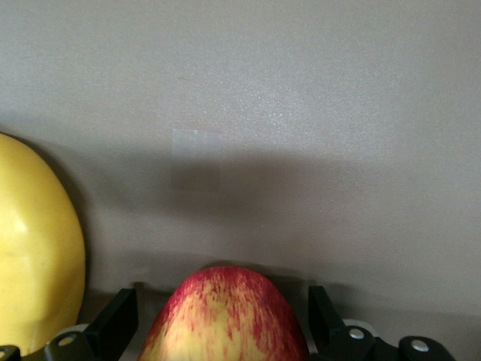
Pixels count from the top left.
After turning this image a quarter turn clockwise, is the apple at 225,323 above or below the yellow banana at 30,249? below
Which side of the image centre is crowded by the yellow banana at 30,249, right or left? left
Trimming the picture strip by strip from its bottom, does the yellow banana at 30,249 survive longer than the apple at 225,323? yes
